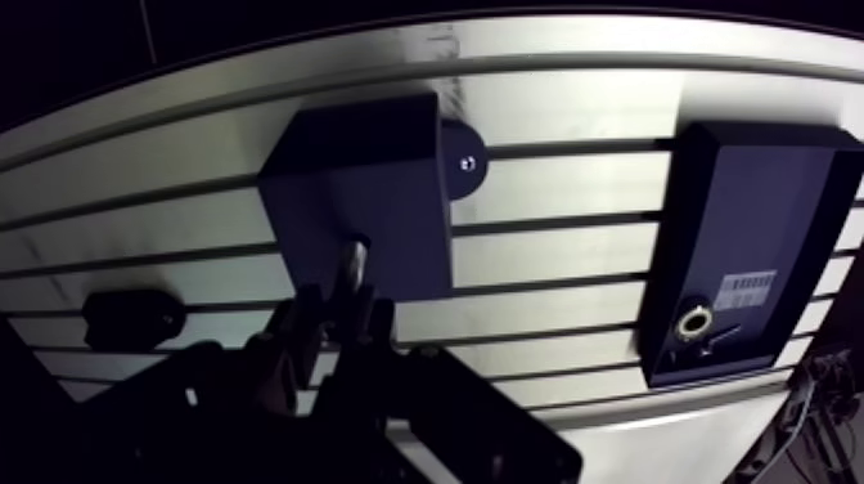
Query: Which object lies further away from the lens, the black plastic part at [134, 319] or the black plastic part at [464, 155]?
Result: the black plastic part at [134, 319]
